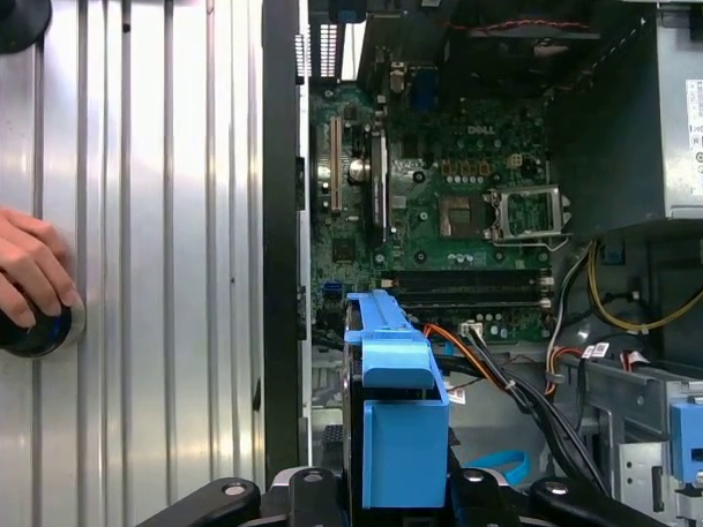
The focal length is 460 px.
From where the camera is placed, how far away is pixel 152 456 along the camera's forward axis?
41.8 centimetres

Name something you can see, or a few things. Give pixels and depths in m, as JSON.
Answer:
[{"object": "black button", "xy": [40, 328], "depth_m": 0.379}]

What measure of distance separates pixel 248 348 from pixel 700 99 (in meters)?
0.40

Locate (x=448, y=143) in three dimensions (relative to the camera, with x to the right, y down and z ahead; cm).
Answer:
(9.2, -11.4, 43.5)

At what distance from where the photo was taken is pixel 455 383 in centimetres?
37.6

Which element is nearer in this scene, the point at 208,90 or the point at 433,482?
the point at 433,482

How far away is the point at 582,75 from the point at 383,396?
0.38 meters

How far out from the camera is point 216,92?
0.45 meters

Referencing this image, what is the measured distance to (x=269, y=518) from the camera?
0.10 metres

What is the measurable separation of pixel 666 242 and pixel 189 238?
44.8 cm

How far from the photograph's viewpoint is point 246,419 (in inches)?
16.75

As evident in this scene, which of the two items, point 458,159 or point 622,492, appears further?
point 458,159

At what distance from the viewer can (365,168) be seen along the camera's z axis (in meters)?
0.41

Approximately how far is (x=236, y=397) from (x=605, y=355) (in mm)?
320

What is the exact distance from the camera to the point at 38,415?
0.41m

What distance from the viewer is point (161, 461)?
41.8 cm

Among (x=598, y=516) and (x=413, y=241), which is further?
(x=413, y=241)

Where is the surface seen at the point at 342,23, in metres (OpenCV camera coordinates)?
(-0.006, -0.163, 0.312)
